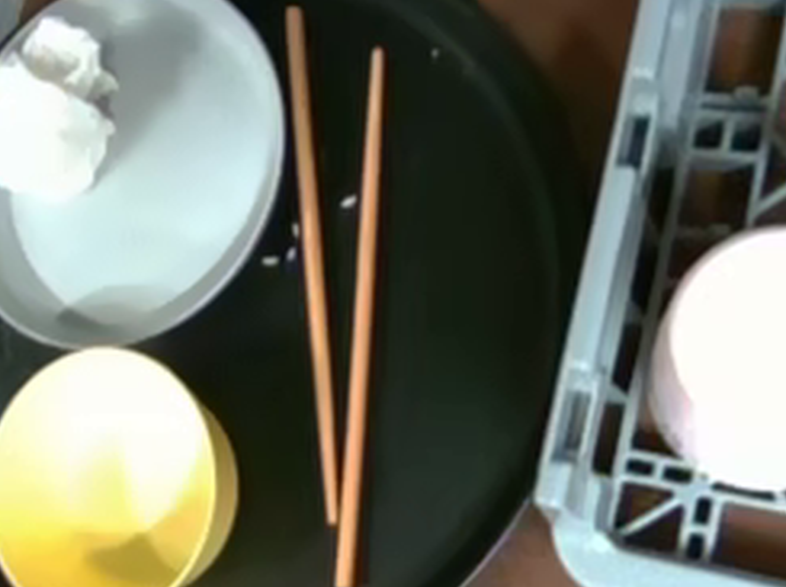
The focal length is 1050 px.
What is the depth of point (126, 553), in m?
0.488
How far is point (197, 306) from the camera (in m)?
0.478
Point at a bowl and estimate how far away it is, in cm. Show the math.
Pixel: (113, 463)
Endpoints: (13, 401), (190, 578)
Size in pixels = sqrt((190 - 13)**2 + (578 - 401)**2) = 250 px
Physical size ~ 11.5 cm
Distance from the camera = focal length * physical size / size in pixels = 1050 * 11.5 / 250 = 48.3 cm
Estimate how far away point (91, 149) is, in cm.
51.0
